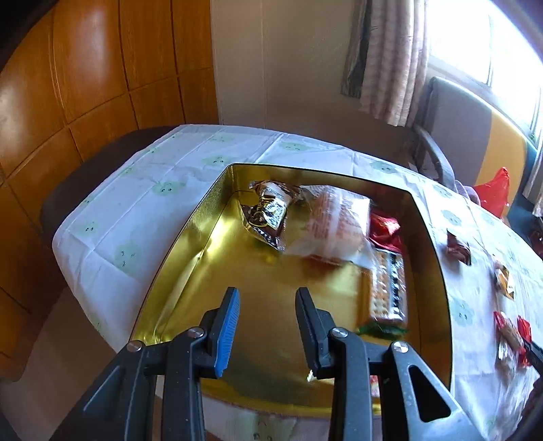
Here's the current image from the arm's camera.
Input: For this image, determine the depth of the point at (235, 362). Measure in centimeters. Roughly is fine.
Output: The camera is 17 cm from the point at (235, 362).
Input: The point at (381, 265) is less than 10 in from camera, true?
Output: yes
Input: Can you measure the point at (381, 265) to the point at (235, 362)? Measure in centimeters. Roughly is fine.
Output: Just about 18 cm.
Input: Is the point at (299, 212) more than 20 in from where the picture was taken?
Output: no
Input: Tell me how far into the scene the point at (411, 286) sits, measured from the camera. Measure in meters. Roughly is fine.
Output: The camera is 0.21 m from the point at (411, 286).
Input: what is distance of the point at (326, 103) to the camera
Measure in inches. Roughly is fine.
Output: About 44 in from the camera.
